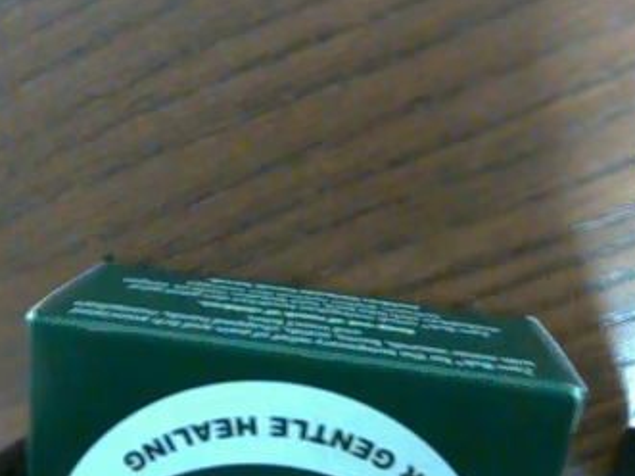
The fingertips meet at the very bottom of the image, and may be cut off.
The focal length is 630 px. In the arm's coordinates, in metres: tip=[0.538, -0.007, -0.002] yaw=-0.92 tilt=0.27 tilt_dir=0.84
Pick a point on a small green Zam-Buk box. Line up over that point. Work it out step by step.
Small green Zam-Buk box: pixel (294, 436)
Where the gripper would land: (321, 463)
Error right in the picture ≈ -0.001 m
Error up in the picture ≈ 0.016 m
Picture right, in the arm's axes = (cos(yaw), sin(yaw)) = (cos(-0.92), sin(-0.92)) = (0.606, -0.796)
Picture up, in the arm's axes = (-sin(yaw), cos(yaw)) = (0.796, 0.606)
Move = error right × picture right + error up × picture up = -0.001 × (0.606, -0.796) + 0.016 × (0.796, 0.606) = (0.012, 0.010) m
Target = tip + move = (0.538, -0.007) + (0.012, 0.010) = (0.550, 0.003) m
Distance to move = √(0.012² + 0.010²) = 0.016 m
Lined up before moving (within 0.02 m)? 0.016 < 0.02, so yes
